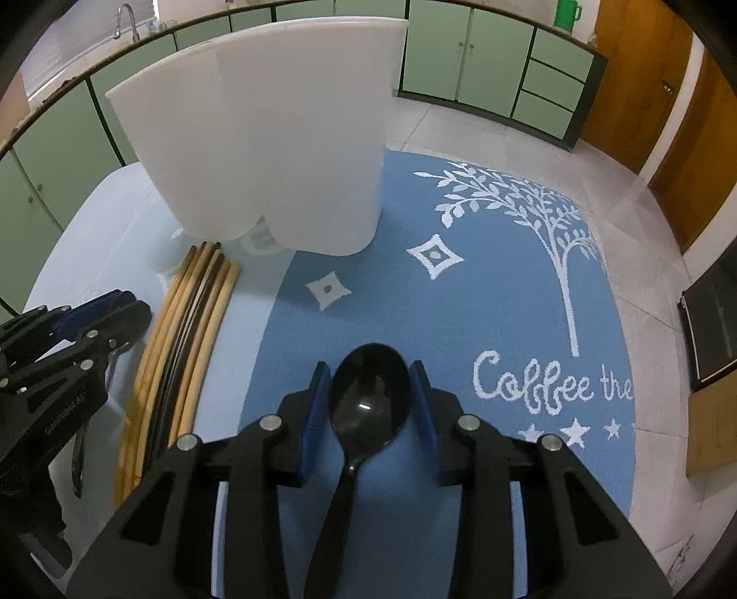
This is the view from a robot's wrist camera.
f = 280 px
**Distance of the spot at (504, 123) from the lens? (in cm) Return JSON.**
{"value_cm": 137.3}

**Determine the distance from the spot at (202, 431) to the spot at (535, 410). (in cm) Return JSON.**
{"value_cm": 16.2}

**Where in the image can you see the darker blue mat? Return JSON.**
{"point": [484, 300]}

